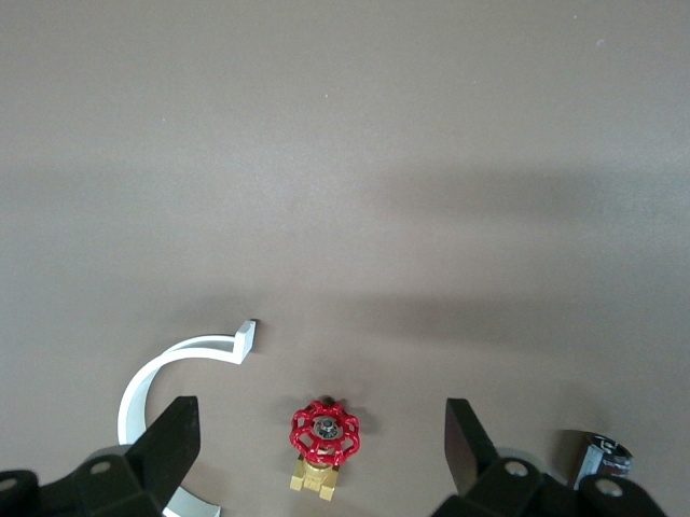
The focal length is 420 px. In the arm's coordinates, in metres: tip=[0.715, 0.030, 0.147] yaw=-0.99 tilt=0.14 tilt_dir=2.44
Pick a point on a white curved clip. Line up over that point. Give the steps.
White curved clip: pixel (130, 411)
Spot straight below the gripper: (362, 319)
Error right in the picture ≈ -0.189 m
Error up in the picture ≈ -0.077 m
Picture right, in the arm's axes = (cos(yaw), sin(yaw)) = (cos(-0.99), sin(-0.99)) = (0.549, -0.836)
Picture up, in the arm's axes = (-sin(yaw), cos(yaw)) = (0.836, 0.549)
Move = error right · picture right + error up · picture up = -0.189 · (0.549, -0.836) + (-0.077) · (0.836, 0.549) = (-0.168, 0.116) m
New position = tip + move = (0.715, 0.030) + (-0.168, 0.116) = (0.547, 0.146) m
Length of the move = √((-0.168)² + 0.116²) = 0.204 m
Already lined up (within 0.02 m)? 0.204 ≥ 0.02, so no
